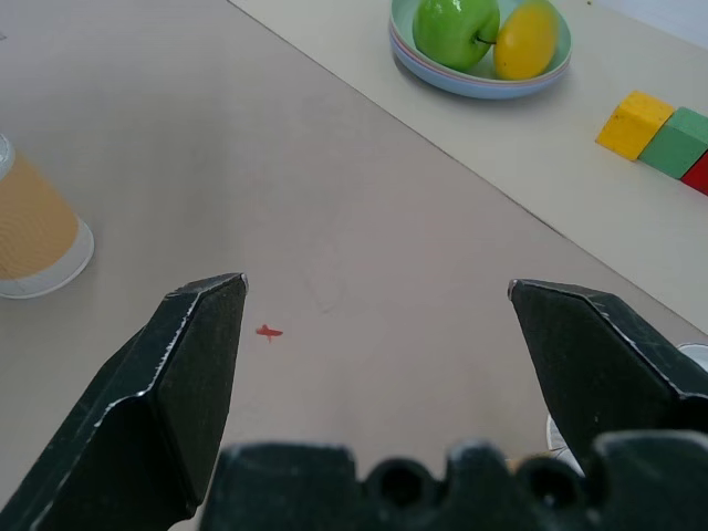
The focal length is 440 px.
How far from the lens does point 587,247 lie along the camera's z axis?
350mm

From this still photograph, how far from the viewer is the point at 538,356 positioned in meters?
0.091

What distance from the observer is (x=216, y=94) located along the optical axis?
42.2 cm

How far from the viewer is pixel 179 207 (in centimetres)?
33.3

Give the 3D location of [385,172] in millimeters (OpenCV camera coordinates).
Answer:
(32, -81, 380)

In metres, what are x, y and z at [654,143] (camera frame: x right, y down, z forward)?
(0.276, -0.110, 0.389)

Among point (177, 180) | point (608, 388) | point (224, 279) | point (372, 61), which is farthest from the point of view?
point (372, 61)

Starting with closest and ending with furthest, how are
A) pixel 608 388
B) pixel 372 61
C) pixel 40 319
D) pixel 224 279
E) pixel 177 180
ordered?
pixel 608 388
pixel 224 279
pixel 40 319
pixel 177 180
pixel 372 61

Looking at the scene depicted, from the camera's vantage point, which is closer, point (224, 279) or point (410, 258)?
point (224, 279)

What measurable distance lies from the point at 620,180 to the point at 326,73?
30.8cm

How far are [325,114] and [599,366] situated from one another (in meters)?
0.390

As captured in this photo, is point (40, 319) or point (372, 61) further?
point (372, 61)

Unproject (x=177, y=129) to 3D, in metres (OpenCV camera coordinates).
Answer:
(-0.152, -0.120, 0.385)

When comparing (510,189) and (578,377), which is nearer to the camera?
(578,377)

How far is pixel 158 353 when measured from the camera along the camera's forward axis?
0.062 meters

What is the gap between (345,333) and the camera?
28.3 centimetres

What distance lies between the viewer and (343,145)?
396 millimetres

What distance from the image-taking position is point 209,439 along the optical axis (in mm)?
73

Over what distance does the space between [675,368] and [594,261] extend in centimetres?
31.9

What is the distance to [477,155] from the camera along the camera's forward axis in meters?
0.405

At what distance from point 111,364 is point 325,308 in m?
0.232

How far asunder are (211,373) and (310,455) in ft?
0.101

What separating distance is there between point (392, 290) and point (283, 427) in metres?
0.118
